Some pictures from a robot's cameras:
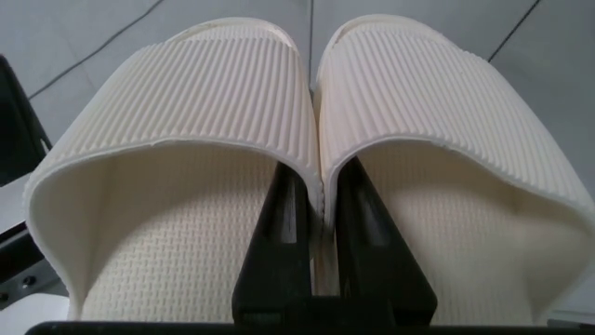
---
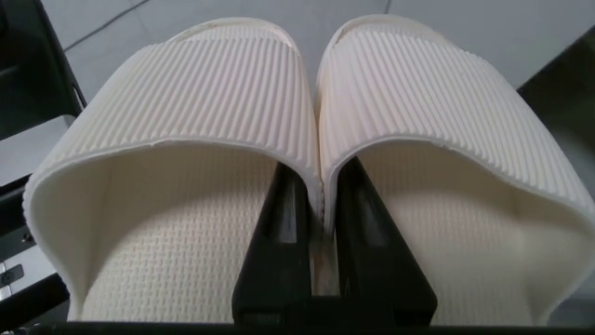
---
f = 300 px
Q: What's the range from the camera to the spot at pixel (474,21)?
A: 15.9 inches
